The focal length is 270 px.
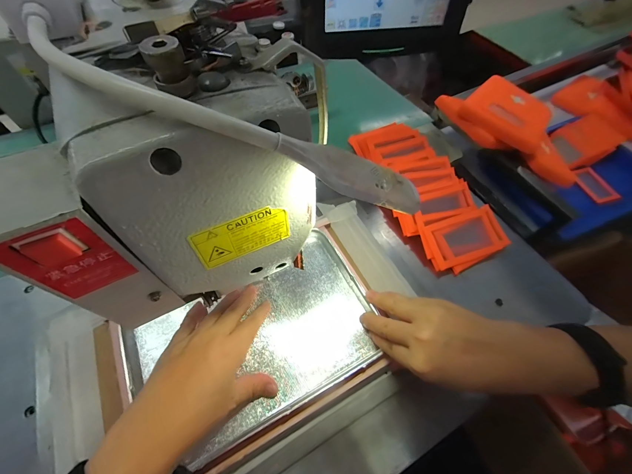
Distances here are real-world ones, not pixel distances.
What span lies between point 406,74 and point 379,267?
0.989 m

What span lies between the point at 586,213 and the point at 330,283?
2.215 ft

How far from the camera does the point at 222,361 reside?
0.242m

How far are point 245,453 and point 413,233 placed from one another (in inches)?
12.58

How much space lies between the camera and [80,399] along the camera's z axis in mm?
279

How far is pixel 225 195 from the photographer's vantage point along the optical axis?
14.6 centimetres

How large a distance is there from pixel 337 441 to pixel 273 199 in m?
0.252

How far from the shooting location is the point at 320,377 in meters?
0.295

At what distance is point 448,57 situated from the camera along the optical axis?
1214 mm

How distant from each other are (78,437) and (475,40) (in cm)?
150.4

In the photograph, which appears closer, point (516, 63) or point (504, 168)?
point (504, 168)

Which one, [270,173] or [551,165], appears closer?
[270,173]

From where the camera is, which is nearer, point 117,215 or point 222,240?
point 117,215

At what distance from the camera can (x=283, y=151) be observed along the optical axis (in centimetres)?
13.1

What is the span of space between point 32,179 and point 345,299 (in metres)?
0.291

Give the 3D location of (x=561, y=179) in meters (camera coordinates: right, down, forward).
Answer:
(0.557, -0.130, 0.621)

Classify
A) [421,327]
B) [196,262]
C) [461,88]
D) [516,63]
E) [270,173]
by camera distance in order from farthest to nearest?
[461,88]
[516,63]
[421,327]
[196,262]
[270,173]

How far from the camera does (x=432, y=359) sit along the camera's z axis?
23.4cm

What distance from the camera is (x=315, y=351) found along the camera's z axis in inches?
12.11

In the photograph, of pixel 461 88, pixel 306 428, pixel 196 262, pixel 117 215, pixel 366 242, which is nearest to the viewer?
pixel 117 215

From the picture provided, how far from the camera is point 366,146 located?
0.455 m

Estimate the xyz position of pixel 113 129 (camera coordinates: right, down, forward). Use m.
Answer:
(-0.089, -0.047, 0.119)

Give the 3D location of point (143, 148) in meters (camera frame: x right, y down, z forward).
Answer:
(-0.072, -0.037, 0.115)
